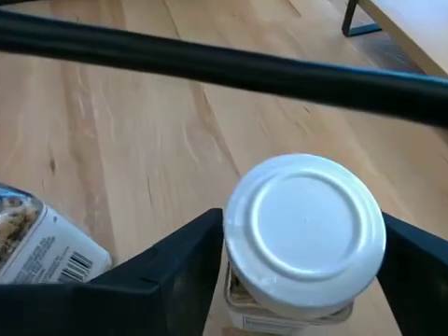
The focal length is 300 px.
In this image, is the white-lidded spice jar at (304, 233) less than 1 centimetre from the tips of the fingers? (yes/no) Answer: no
